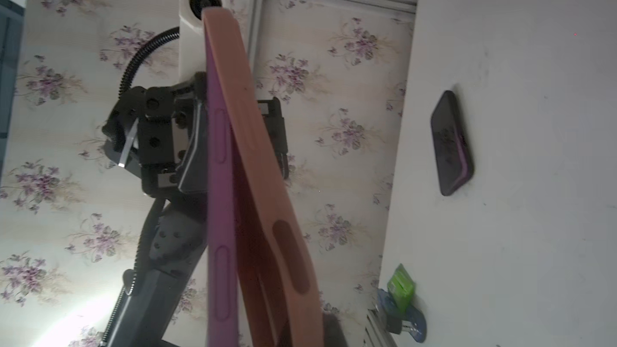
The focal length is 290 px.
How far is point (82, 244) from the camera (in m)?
0.707
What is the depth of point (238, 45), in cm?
9.8
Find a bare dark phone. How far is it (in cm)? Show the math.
Pixel: (453, 160)
Opposite edges: (444, 92), (458, 187)
Apparent size = sqrt((458 - 444)^2 + (187 - 92)^2) = 96 px
Actual size: about 15.1 cm
Distance = focal length * actual size / apparent size = 290 * 15.1 / 96 = 45.6 cm
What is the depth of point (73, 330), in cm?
70.5
